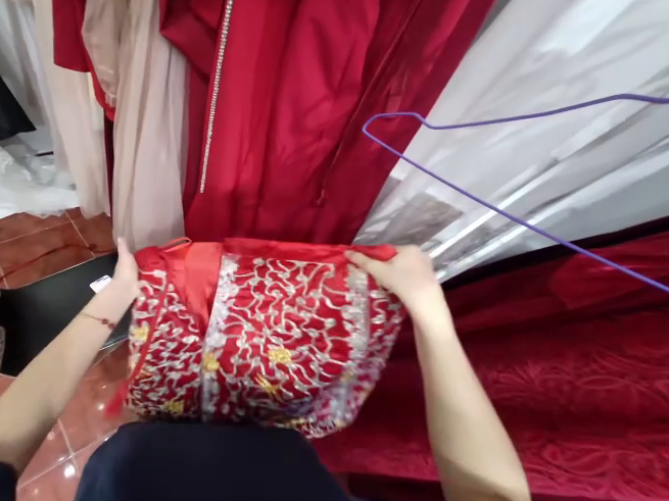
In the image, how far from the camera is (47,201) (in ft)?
4.775

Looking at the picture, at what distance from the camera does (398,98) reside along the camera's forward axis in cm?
53.3

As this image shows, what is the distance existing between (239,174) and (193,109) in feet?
0.624

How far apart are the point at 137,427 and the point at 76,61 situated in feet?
2.848

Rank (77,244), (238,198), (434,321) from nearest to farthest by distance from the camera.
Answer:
(434,321), (238,198), (77,244)

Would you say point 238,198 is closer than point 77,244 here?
Yes

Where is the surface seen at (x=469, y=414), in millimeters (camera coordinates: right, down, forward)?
(106, 191, 388)

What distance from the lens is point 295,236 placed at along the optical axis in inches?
33.44

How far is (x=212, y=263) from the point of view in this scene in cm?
50.8

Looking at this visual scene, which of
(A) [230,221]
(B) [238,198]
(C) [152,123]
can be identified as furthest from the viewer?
(A) [230,221]

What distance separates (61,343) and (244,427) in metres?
0.411

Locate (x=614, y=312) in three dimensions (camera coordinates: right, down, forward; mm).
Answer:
(280, 79, 502)

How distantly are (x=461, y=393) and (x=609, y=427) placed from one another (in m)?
0.140

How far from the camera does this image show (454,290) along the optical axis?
2.711 ft

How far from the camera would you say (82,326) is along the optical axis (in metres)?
0.337

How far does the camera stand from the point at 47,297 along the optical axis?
2.730 feet

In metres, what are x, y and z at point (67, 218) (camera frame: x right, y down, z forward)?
(-1.454, -0.205, 1.429)

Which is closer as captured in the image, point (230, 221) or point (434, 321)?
point (434, 321)

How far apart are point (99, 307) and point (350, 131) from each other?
0.520 m

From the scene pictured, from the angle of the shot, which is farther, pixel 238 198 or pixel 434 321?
pixel 238 198

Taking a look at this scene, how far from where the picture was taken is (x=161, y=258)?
437mm

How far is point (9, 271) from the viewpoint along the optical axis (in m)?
1.176

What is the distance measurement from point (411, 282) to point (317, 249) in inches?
5.27
